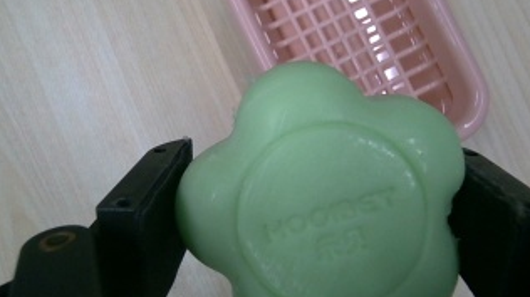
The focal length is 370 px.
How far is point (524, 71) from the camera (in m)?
0.19
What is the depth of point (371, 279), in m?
0.07
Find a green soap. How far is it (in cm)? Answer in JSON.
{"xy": [314, 198], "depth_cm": 6.8}
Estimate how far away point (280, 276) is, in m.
0.07
